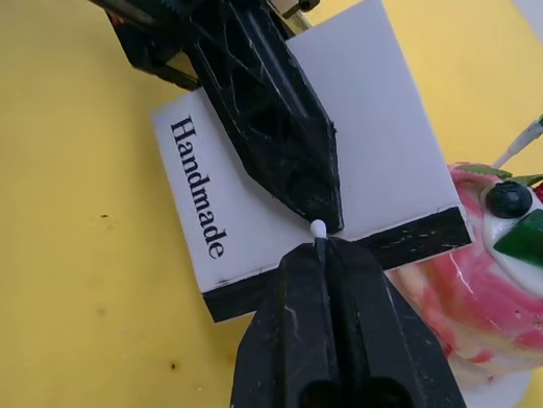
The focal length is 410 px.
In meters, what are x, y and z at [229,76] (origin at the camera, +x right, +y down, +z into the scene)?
(-0.012, -0.037, 0.118)

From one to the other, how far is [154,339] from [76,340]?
27mm

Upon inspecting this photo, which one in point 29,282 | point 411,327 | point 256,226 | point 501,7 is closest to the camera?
point 411,327

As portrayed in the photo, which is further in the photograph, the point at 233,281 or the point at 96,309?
the point at 96,309

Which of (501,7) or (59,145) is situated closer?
(59,145)

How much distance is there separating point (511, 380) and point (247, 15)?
188 mm

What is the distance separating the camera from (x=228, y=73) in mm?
118

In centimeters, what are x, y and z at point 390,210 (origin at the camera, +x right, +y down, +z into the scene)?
(3.2, 0.2, 11.0)

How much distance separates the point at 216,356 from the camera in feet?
0.526

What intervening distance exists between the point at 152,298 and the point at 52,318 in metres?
0.036

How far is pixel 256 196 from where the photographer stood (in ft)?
0.412

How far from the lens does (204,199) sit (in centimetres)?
13.3

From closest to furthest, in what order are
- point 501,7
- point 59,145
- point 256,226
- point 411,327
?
point 411,327 → point 256,226 → point 59,145 → point 501,7

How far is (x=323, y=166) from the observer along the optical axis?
0.365 ft

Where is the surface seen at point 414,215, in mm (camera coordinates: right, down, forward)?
(38, 3, 108)

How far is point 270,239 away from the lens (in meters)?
0.123

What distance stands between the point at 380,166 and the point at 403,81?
0.024m

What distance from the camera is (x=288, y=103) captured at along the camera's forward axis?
11.2 centimetres

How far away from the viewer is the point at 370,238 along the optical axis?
0.112 meters

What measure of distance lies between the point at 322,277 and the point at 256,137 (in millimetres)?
52

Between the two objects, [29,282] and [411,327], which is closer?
[411,327]

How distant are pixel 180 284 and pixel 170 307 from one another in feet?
0.034

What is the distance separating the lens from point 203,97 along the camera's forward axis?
0.443 ft
